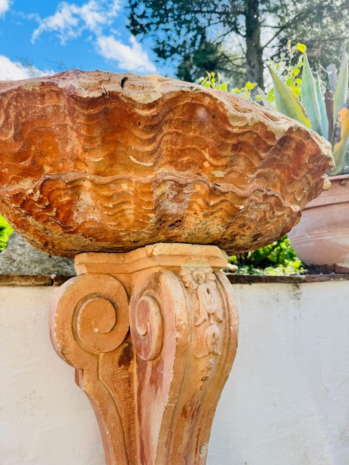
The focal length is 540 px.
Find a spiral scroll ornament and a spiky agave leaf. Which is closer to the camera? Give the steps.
Spiral scroll ornament: pixel (91, 315), depth ≈ 99.0 cm
Spiky agave leaf: pixel (311, 98), depth ≈ 170.7 cm
Comparison: 99.0 < 170.7
Closer to the camera: spiral scroll ornament
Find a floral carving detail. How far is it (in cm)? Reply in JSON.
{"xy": [205, 306], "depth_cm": 93.1}
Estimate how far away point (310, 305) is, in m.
1.363
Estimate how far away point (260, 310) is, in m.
1.301
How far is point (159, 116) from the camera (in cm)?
82.3
